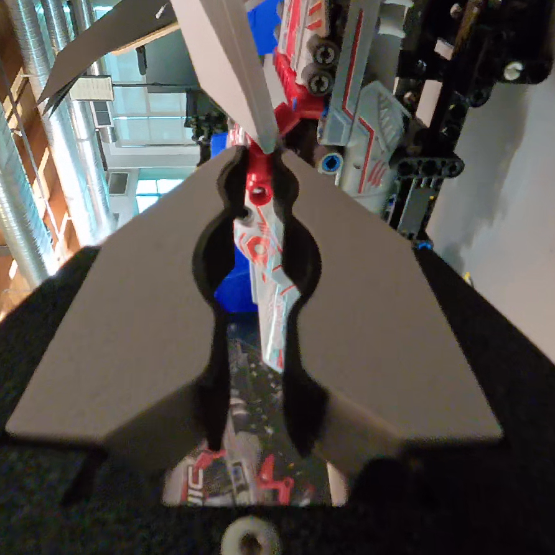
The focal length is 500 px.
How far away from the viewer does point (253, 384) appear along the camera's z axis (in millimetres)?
408

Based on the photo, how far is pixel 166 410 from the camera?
7.0cm

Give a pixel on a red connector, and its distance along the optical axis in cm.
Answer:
[259,171], 13.6 cm

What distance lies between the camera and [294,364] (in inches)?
3.02

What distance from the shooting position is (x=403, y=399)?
0.073 meters

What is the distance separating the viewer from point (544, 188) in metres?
0.151

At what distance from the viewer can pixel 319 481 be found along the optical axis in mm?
365

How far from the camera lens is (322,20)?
128 mm

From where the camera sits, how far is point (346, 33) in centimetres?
12.6
